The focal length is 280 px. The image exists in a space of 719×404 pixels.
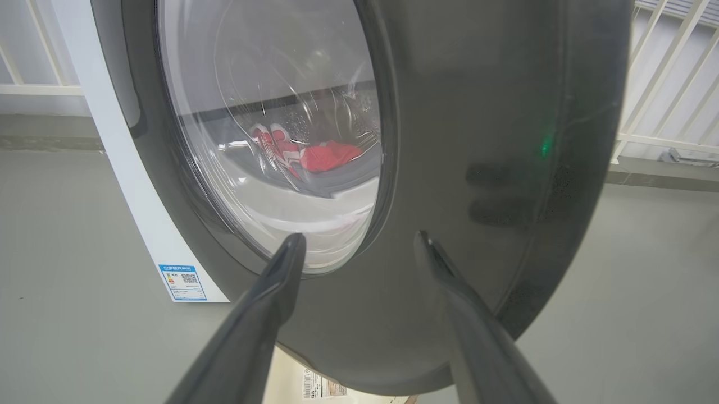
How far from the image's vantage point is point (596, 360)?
0.552 meters

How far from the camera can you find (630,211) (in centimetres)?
104.6

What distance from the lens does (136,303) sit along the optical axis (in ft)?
1.964

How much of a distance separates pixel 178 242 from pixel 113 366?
0.271 m

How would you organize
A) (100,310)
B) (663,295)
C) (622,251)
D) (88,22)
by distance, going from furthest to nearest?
(622,251) > (663,295) > (100,310) > (88,22)

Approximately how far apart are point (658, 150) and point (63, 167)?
2765 millimetres

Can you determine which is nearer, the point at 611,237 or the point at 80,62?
the point at 80,62

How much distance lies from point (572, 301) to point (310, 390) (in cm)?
66.0

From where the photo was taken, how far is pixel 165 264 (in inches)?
20.38

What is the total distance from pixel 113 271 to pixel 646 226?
1.698m

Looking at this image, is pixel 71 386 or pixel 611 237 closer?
pixel 71 386

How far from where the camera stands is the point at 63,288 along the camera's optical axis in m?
0.612

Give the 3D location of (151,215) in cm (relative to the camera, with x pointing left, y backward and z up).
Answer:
(34.1, -44.7, -3.2)

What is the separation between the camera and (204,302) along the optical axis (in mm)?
593

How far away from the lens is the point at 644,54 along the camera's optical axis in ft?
3.682

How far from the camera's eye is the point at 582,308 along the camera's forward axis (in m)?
0.659

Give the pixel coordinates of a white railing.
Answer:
[663,83]

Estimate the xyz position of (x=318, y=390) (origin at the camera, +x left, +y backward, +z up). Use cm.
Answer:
(7.1, -48.3, -34.7)
